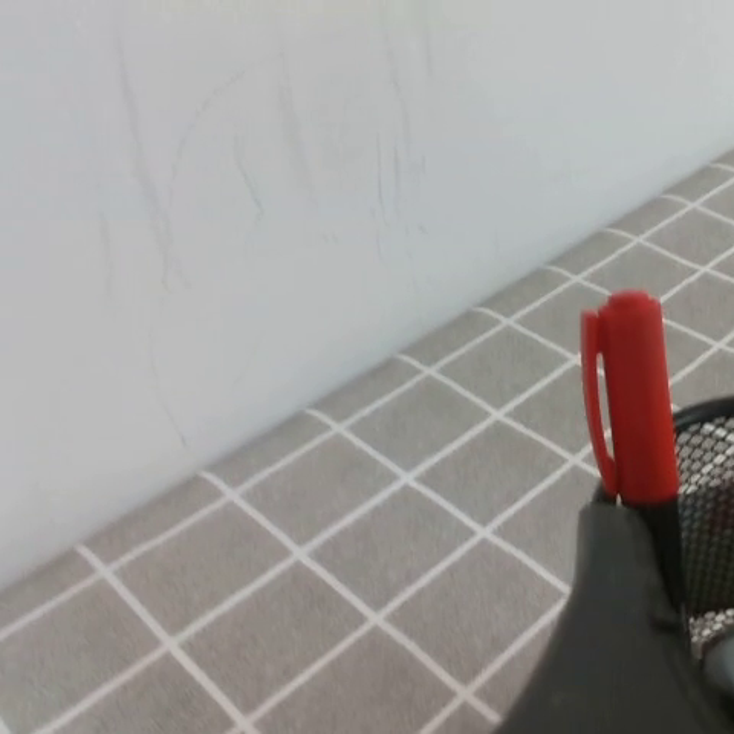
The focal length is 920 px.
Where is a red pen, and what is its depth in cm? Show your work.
Position in the image: (630, 396)
Endpoints: (596, 456), (673, 448)
Apparent size = √((673 - 596)² + (456 - 448)²) = 77 px
Actual size ≈ 1.5 cm
Depth = focal length · actual size / apparent size = 920 · 1.5 / 77 = 17.9 cm
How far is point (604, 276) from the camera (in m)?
0.44
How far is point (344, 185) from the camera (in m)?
0.35
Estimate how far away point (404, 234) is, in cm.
38.2
